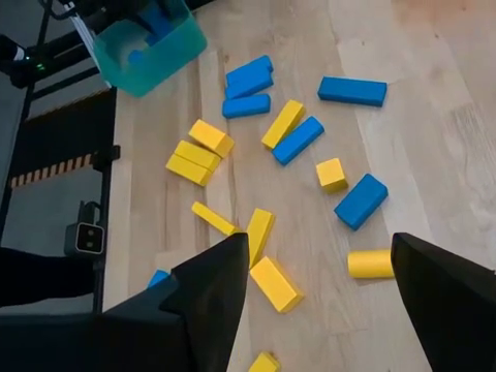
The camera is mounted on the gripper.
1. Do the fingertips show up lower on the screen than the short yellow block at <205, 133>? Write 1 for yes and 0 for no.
1.
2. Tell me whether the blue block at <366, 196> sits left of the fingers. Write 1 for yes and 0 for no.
0
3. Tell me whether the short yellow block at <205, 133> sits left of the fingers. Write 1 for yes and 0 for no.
1
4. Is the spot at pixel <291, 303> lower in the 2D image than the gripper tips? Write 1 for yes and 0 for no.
1.
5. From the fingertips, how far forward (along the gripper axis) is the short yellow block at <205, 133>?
39.2 cm along the approach axis.
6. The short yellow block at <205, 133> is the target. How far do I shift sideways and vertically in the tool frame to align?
You'd move 14.0 cm left and 4.3 cm down.
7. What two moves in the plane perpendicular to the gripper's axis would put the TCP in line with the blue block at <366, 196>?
Move 7.3 cm right and 8.9 cm down.
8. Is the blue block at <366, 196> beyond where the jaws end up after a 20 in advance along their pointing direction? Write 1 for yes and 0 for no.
0
